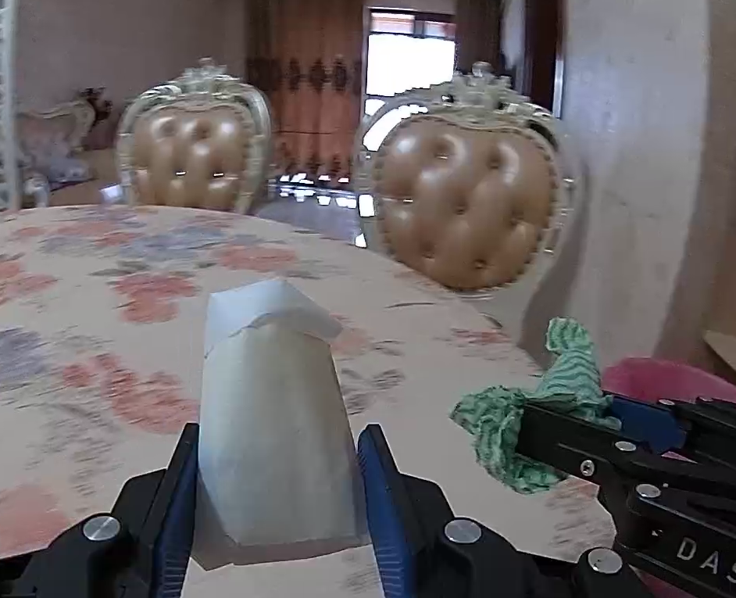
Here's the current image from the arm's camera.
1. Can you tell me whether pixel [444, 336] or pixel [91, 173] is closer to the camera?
Pixel [444, 336]
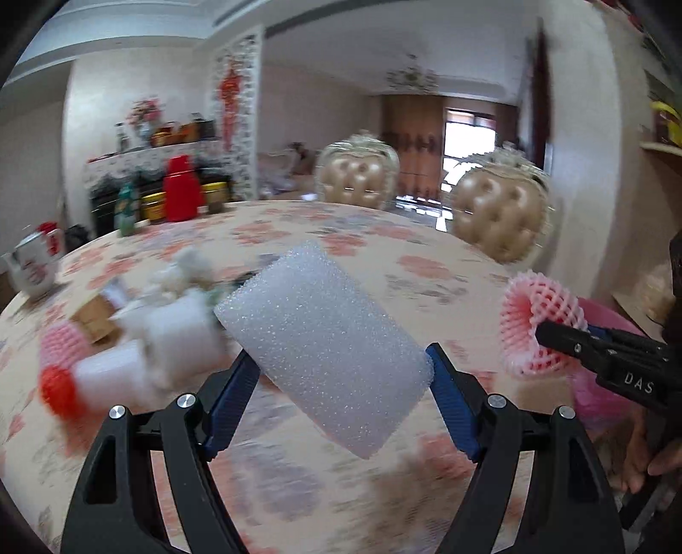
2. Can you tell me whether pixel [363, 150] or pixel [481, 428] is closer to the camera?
Pixel [481, 428]
